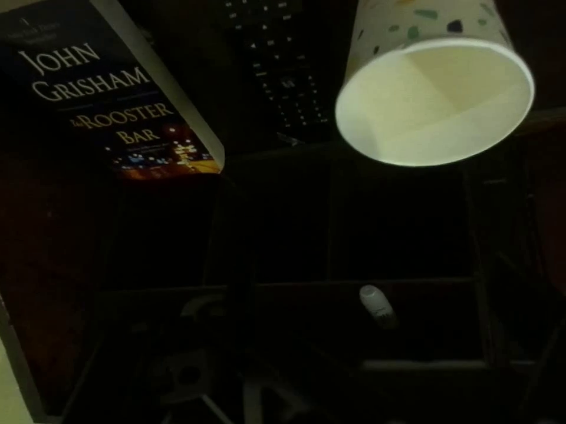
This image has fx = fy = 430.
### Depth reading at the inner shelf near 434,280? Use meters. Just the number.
0.336

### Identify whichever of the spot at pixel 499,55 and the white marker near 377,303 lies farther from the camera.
white marker near 377,303

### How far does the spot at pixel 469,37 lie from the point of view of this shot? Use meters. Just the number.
0.161

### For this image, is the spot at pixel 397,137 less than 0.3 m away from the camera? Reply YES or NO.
YES.

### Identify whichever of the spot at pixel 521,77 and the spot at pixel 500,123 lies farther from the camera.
spot at pixel 500,123

